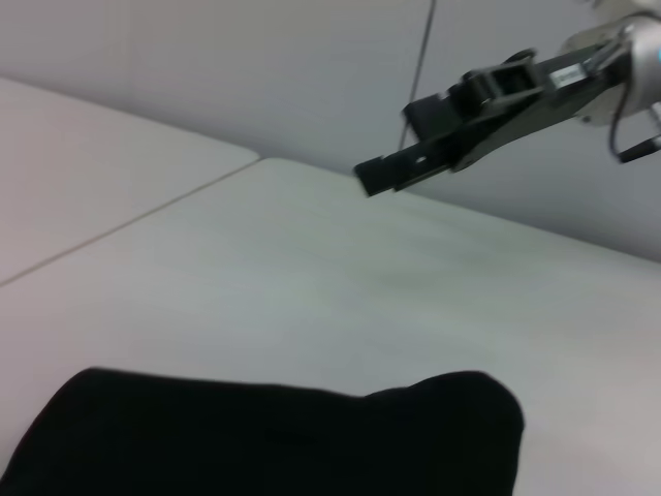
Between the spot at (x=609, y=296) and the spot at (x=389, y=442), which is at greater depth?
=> spot at (x=609, y=296)
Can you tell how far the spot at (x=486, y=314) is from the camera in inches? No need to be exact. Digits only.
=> 21
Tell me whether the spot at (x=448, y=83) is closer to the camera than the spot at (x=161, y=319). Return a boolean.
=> False
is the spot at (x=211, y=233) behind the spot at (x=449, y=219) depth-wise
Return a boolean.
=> False
